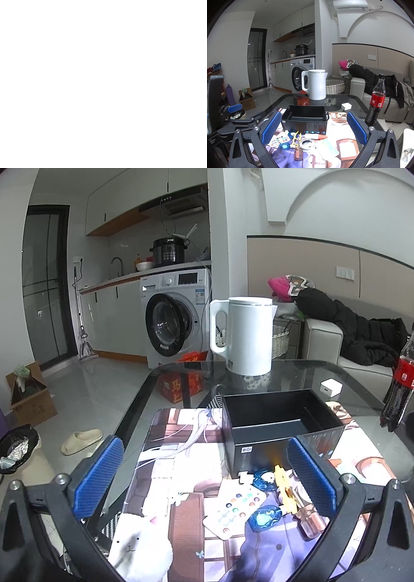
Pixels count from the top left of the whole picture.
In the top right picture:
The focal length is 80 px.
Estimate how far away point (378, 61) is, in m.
1.132
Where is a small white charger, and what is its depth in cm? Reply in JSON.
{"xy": [346, 106], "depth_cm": 45.3}
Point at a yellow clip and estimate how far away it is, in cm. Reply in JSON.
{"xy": [295, 138], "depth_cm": 24.2}
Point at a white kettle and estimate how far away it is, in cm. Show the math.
Location: (317, 84)
Endpoints: (314, 69), (314, 99)
Span in the image = 99 - 69 = 30 px
Actual span: about 23.1 cm
Depth = focal length * actual span / span in the image = 80 * 23.1 / 30 = 61.6 cm
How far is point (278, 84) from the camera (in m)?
2.319
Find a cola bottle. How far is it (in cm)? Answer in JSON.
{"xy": [376, 100], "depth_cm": 23.6}
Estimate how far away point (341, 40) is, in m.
1.469
